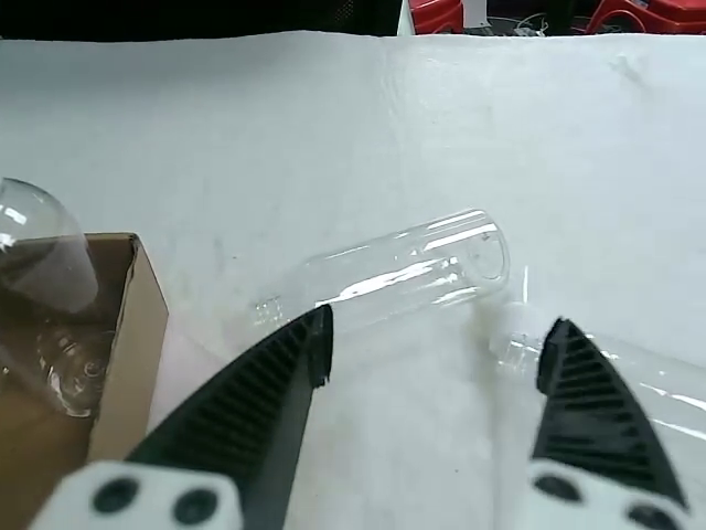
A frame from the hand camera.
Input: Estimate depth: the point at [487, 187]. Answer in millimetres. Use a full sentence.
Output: Seen from the camera, the point at [487, 187] lies at a depth of 288 mm.
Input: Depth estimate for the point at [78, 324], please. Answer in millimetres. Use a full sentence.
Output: The depth of the point at [78, 324] is 214 mm.
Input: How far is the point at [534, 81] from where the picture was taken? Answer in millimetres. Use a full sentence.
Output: The camera's distance to the point at [534, 81] comes out to 360 mm.
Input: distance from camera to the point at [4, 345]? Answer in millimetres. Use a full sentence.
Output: The camera depth at the point at [4, 345] is 207 mm.
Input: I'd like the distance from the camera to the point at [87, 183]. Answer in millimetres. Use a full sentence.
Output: The camera is separated from the point at [87, 183] by 280 mm.
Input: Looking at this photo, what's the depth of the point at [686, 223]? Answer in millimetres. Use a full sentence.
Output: In this image, the depth of the point at [686, 223] is roughly 274 mm.
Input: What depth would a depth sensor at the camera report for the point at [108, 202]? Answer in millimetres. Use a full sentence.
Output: The point at [108, 202] lies at roughly 272 mm from the camera.
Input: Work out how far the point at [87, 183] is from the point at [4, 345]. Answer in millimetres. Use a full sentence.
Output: The 3D distance between the point at [87, 183] and the point at [4, 345] comes to 107 mm.
